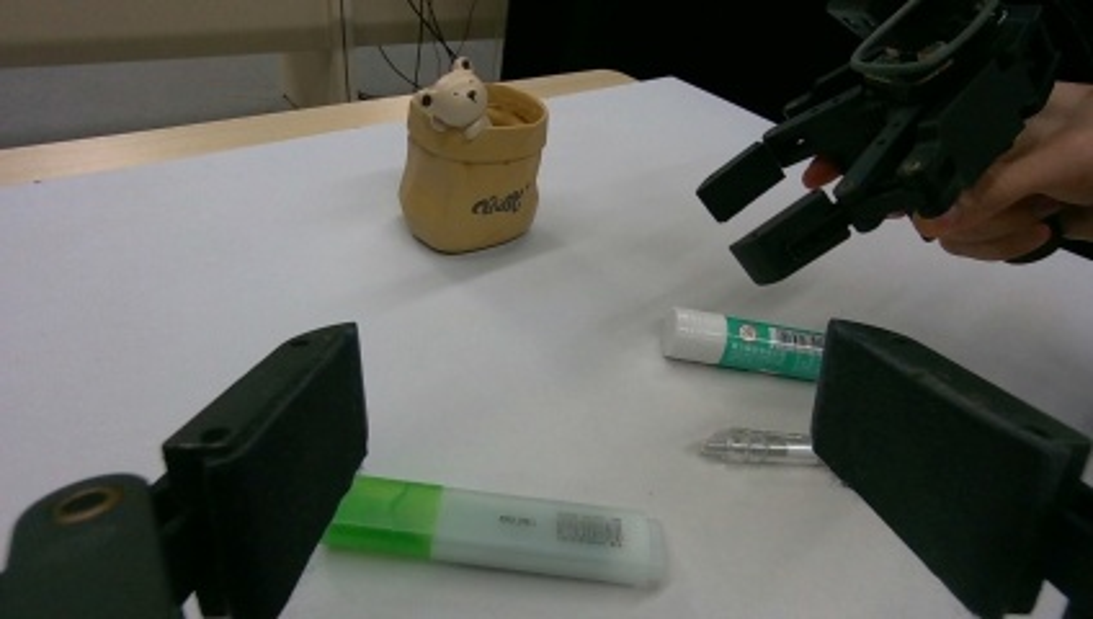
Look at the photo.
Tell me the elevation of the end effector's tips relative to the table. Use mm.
~118 millimeters
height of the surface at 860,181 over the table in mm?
~119 millimeters
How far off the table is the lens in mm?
~195 millimeters
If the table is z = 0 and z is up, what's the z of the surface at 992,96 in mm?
~151 millimeters
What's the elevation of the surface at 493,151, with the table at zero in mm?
~66 millimeters
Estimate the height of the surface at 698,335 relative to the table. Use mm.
~20 millimeters
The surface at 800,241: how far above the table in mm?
~92 millimeters
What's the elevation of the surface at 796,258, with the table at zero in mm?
~85 millimeters
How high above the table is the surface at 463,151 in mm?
~65 millimeters
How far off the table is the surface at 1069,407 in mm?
~0 millimeters
